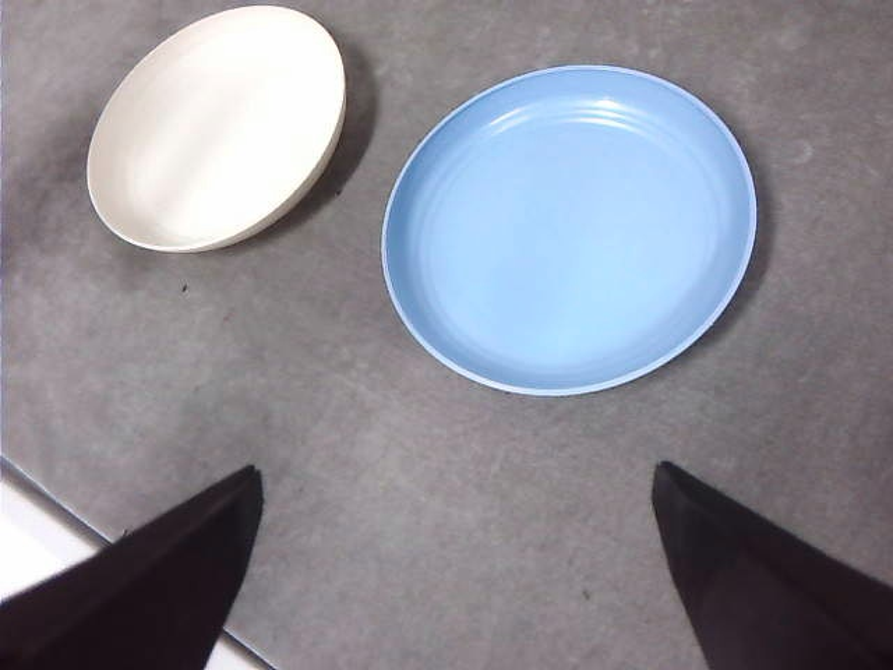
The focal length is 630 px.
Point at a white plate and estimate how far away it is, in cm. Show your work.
Location: (216, 126)
Opposite edges: (115, 235), (323, 28)
Span in pixels = sqrt((323 - 115)^2 + (235 - 28)^2) = 293 px
True span ≈ 19.7 cm
Distance from the camera = focal length * true span / span in pixels = 630 * 19.7 / 293 = 42.4 cm
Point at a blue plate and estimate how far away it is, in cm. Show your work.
Location: (571, 228)
Opposite edges: (383, 231), (756, 231)
Span in pixels = 756 - 383 = 373 px
True span ≈ 19.9 cm
Distance from the camera = focal length * true span / span in pixels = 630 * 19.9 / 373 = 33.6 cm
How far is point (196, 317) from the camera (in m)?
0.415
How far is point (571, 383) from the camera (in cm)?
31.8
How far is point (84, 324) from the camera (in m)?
0.438
